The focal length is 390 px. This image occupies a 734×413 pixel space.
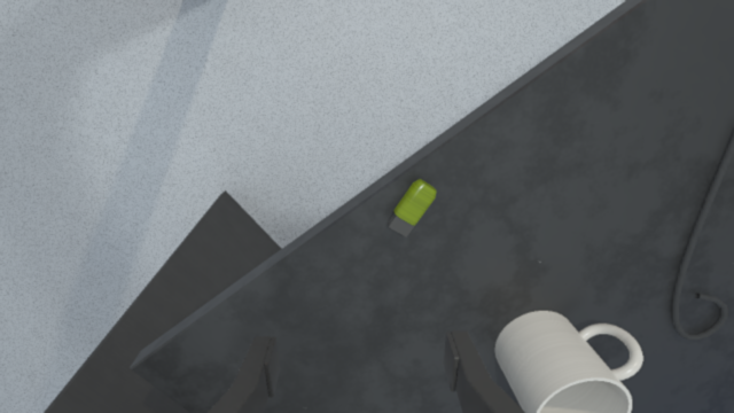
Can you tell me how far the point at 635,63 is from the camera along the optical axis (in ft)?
1.082

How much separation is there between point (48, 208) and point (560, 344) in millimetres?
1353

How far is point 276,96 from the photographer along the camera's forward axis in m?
1.058

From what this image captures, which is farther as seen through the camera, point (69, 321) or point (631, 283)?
point (69, 321)

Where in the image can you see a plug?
[412, 207]

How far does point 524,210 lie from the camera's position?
1.229 ft

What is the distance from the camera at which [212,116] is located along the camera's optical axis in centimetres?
106.5

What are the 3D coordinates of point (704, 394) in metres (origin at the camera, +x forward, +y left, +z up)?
(0.490, -0.428, -0.238)

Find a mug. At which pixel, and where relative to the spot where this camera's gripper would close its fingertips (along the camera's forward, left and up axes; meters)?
(563, 361), offset (0.201, -0.183, -0.085)

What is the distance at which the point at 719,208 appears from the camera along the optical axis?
0.389 metres

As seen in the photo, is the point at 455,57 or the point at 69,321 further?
the point at 69,321

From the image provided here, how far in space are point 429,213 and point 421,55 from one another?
2.615 ft

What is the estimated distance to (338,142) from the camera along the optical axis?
1.117 m

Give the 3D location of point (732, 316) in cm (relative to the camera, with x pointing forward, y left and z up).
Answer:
(44.4, -42.0, -12.6)

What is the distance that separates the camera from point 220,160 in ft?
3.647

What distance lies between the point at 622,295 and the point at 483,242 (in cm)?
17.7

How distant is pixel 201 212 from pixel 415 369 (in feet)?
3.049

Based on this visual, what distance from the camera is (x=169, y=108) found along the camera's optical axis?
3.442 ft

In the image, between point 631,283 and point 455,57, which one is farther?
point 455,57
